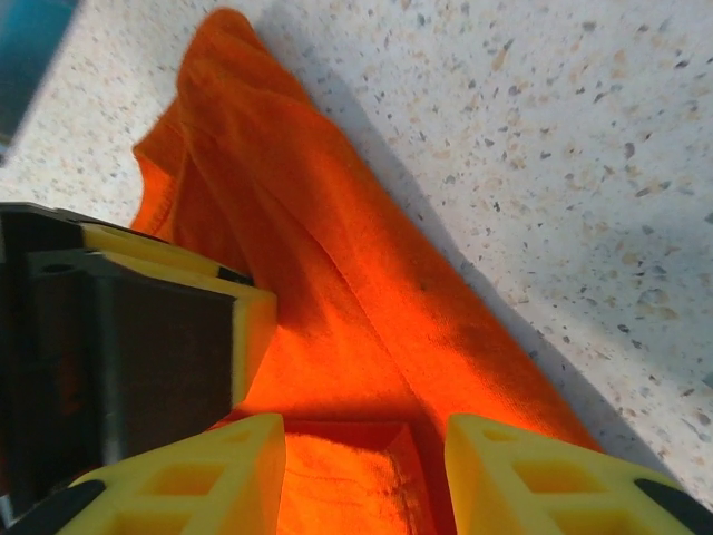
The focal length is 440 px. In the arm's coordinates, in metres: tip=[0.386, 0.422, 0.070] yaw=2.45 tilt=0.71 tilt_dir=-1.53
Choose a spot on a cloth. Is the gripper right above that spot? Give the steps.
Cloth: at (387, 346)
Where the gripper would land: (434, 393)
Gap right in the picture ≈ -0.016 m
Gap up in the picture ≈ 0.013 m
Picture right, in the arm's axes = (cos(yaw), sin(yaw)) = (cos(2.45), sin(2.45)) = (-0.770, 0.638)
Picture up, in the arm's axes = (-sin(yaw), cos(yaw)) = (-0.638, -0.770)
Move = gap right × picture right + gap up × picture up = -0.016 × (-0.770, 0.638) + 0.013 × (-0.638, -0.770) = (0.004, -0.020) m
Target = tip + move = (0.386, 0.422) + (0.004, -0.020) = (0.390, 0.402) m
Distance to move = √(0.004² + (-0.020)²) = 0.02040 m
Lined up (within 0.02 m)? 0.02040 ≥ 0.02, so no
